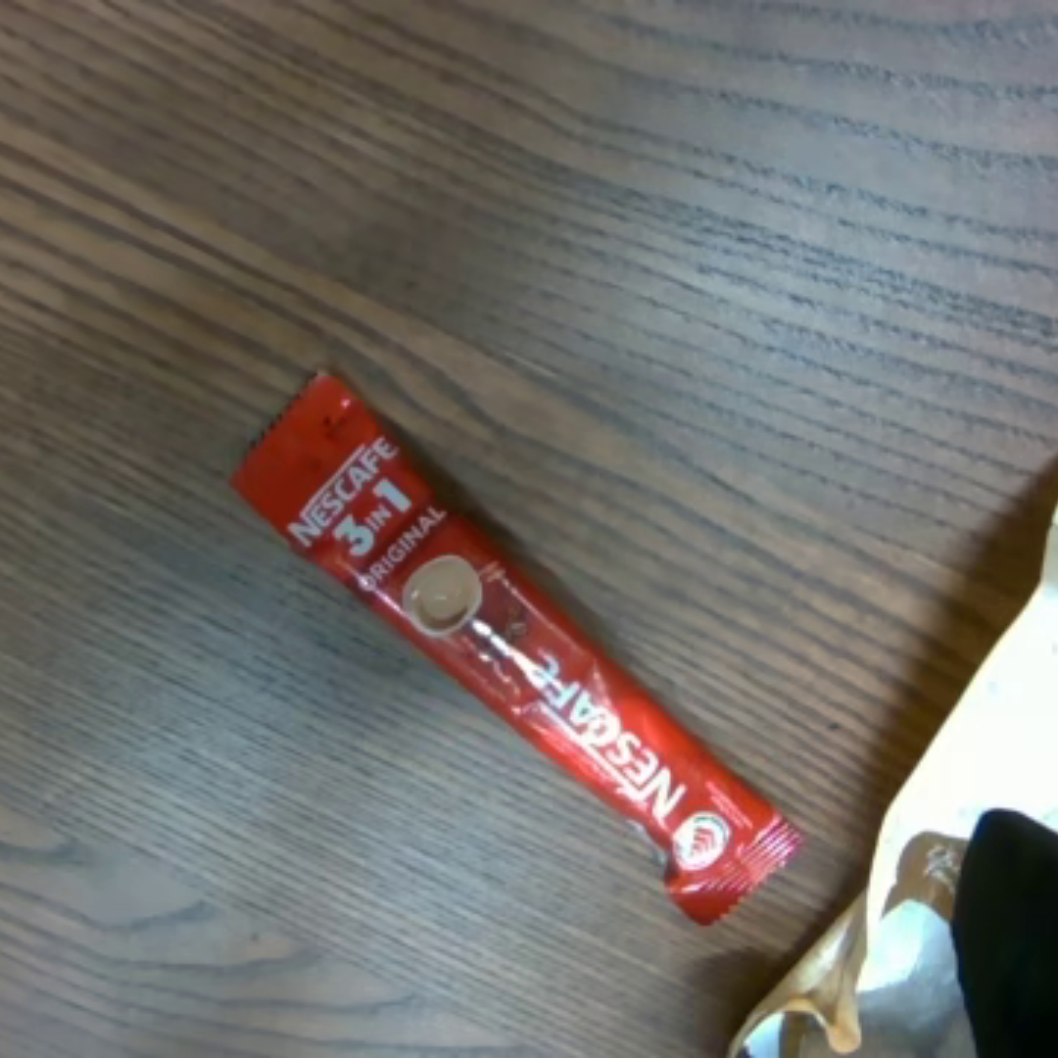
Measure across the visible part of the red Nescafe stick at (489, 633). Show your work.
Actual size ~ 15.4 cm
Opposite edges: (277, 424), (748, 889)
Size in pixels = sqrt((748 - 277)**2 + (889 - 424)**2) = 662 px
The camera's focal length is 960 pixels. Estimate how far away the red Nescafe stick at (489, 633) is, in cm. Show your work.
Distance from the camera = focal length * actual size / size in pixels = 960 * 15.4 / 662 = 22.3 cm
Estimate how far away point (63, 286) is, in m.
0.210
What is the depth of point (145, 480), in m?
0.221
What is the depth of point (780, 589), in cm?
21.5
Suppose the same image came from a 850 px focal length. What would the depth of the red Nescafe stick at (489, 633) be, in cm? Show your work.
Distance from the camera = focal length * actual size / size in pixels = 850 * 15.4 / 662 = 19.8 cm
